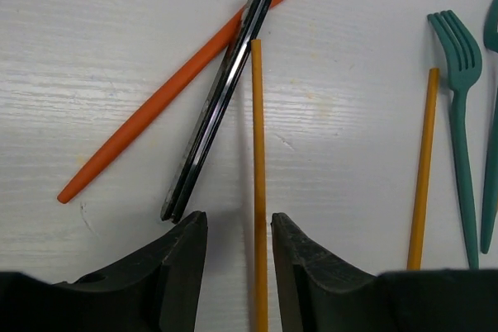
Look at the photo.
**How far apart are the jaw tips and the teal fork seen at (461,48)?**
160mm

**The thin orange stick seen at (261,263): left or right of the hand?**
Right

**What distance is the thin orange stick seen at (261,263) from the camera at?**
172mm

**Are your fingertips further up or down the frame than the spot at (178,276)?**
Up

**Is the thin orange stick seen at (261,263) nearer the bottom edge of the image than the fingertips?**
Yes

